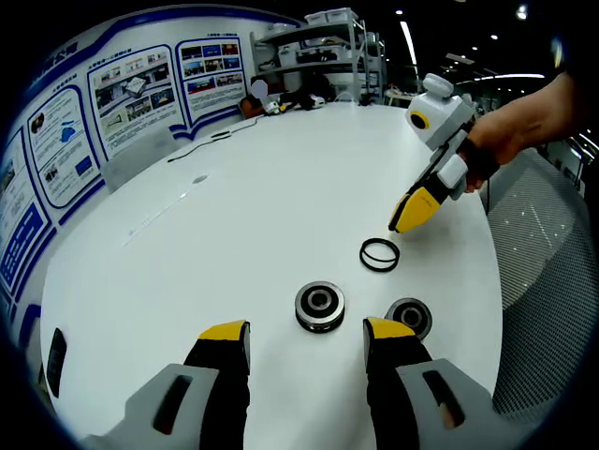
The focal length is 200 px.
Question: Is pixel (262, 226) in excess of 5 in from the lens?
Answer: Yep.

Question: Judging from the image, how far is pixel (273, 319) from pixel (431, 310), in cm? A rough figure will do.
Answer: 15 cm.

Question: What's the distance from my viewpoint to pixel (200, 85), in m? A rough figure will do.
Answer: 1.53 m.

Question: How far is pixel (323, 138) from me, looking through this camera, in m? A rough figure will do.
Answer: 0.54 m.

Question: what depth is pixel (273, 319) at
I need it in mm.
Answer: 166 mm.

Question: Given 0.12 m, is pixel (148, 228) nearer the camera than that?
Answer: Nope.

